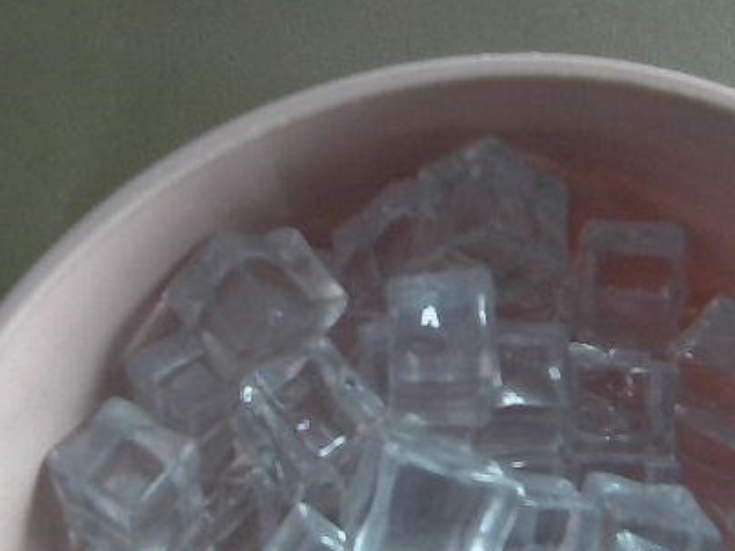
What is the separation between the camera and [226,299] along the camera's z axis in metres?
0.163

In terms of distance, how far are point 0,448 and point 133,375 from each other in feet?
0.100

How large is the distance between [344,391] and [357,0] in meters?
0.114

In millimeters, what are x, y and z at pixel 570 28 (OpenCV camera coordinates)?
(55, -66, 228)

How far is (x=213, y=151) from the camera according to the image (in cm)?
12.6

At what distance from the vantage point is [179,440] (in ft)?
0.547

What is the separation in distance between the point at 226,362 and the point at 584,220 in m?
0.079

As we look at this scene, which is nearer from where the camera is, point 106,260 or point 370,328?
point 106,260

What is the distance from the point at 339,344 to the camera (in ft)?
0.545

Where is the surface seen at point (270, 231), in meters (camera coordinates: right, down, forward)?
(-0.019, -0.008, 0.167)

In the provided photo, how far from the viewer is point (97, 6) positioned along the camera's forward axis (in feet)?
0.741

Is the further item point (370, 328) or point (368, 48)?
point (368, 48)

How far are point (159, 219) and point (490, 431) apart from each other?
0.253ft

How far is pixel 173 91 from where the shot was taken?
0.226m

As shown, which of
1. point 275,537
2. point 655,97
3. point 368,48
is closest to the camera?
point 655,97

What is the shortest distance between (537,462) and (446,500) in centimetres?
3.1

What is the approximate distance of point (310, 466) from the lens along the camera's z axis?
0.163 m

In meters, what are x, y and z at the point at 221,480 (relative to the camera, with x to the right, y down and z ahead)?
(-0.029, 0.041, 0.168)

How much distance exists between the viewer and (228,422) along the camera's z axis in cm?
16.5

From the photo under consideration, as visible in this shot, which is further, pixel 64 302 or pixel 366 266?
pixel 366 266

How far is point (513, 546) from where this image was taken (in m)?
0.156

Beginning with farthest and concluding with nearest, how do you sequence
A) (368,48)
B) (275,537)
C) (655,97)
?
(368,48)
(275,537)
(655,97)

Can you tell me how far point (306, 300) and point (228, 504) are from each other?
4.4 cm
